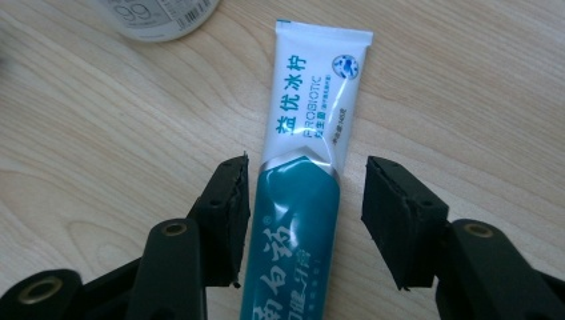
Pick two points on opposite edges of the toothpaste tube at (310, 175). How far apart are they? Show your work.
True size ≈ 3.2 cm
Opposite edges: (261, 169), (337, 179)
Size in pixels = √((337 - 261)² + (179 - 169)²) = 77 px
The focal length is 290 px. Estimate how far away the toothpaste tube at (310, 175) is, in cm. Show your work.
Depth = focal length × true size / size in pixels = 290 × 3.2 / 77 = 12.1 cm
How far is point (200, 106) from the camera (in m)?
0.144
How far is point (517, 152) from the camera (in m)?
0.131
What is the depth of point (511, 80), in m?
0.136
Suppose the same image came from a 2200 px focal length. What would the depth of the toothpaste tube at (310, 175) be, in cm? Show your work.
Depth = focal length × true size / size in pixels = 2200 × 3.2 / 77 = 91.4 cm
